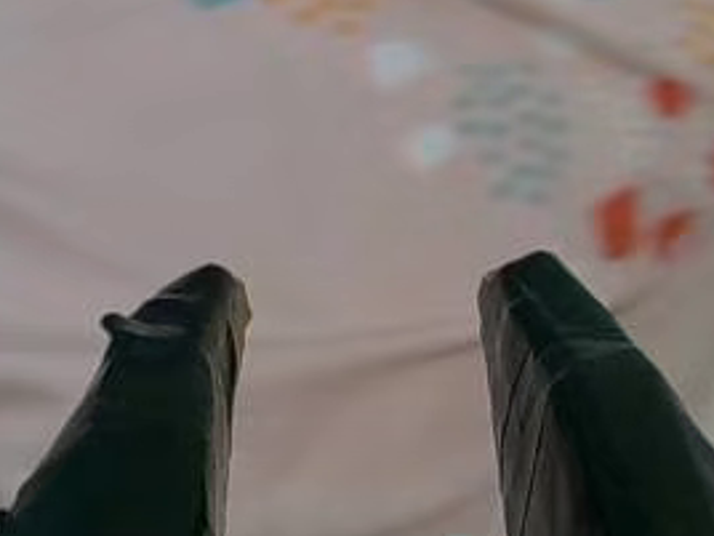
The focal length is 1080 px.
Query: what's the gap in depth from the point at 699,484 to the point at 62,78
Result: Estimated 30.1 cm.
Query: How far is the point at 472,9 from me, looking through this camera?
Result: I'd say 43.4 cm.
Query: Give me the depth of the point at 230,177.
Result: Around 38.0 cm.
